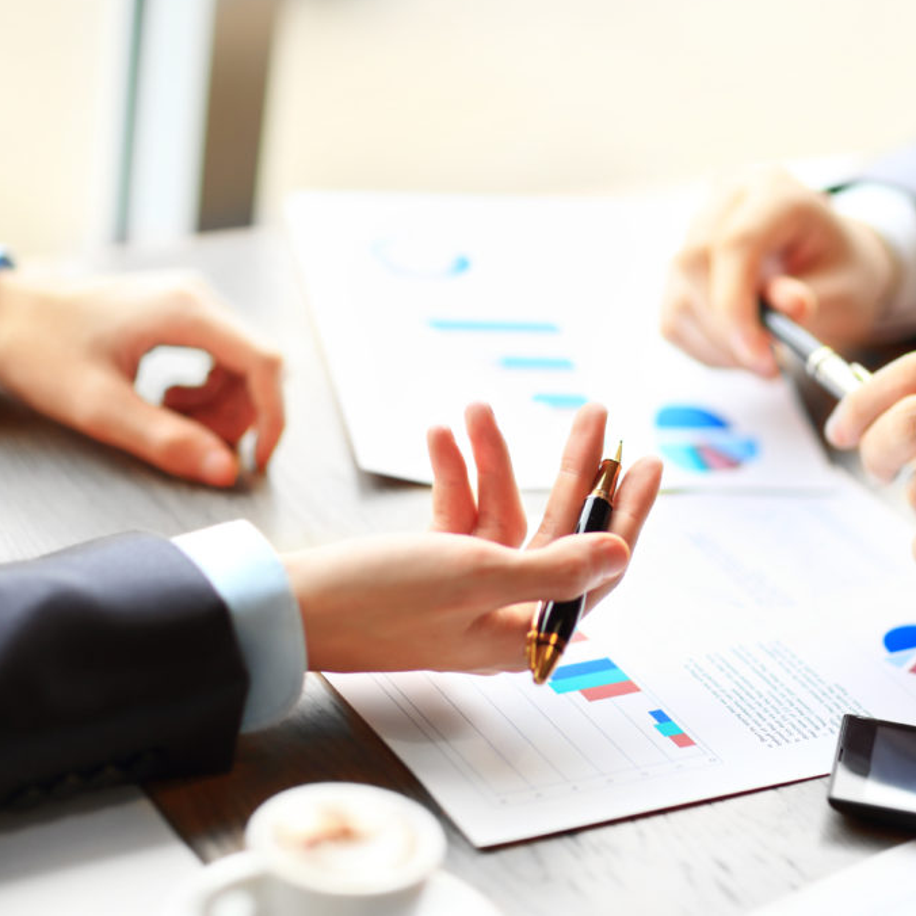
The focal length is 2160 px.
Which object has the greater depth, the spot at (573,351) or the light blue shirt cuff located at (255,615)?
the spot at (573,351)
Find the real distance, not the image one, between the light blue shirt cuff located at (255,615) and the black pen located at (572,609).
12.6 cm
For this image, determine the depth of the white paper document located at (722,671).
93.0 cm
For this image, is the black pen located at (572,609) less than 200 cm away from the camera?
yes
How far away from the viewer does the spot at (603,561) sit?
86.1 cm
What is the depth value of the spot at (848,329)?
123.4 cm
